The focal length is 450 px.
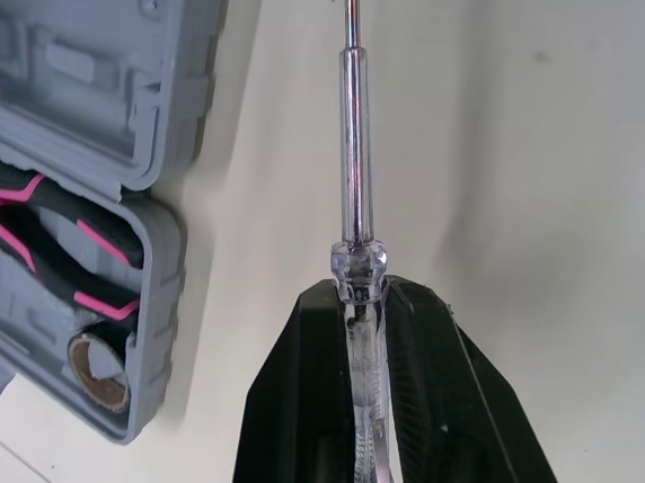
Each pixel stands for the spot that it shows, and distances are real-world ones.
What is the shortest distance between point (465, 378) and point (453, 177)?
69 mm

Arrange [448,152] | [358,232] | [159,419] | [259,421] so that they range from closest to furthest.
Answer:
[259,421] < [358,232] < [448,152] < [159,419]

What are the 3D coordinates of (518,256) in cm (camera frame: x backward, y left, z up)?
(-11.8, -5.3, -0.4)

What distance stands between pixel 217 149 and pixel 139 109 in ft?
0.087

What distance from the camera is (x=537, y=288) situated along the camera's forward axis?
118mm

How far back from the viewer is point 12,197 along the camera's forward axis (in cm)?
18.2

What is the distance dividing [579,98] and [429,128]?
0.036 meters

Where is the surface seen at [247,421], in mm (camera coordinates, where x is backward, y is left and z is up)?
(-63, 11, -26)

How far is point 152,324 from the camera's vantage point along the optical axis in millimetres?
168

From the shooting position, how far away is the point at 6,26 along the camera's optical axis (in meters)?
0.165

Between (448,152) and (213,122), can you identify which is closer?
(448,152)

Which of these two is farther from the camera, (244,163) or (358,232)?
(244,163)

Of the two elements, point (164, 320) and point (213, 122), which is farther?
point (164, 320)

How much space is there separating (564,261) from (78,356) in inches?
8.09

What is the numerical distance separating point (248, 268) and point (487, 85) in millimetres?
96

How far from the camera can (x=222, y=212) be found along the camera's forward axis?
0.513 ft

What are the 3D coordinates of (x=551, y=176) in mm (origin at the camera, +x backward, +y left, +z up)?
(-110, -57, 16)

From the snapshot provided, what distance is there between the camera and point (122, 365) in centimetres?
18.7

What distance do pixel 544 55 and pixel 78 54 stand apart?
14.8cm

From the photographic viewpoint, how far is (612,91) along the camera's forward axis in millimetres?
101

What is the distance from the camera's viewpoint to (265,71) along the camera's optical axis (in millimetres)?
133

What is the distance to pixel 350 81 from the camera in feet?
0.293

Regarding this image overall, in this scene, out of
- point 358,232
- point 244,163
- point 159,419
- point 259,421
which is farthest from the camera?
point 159,419
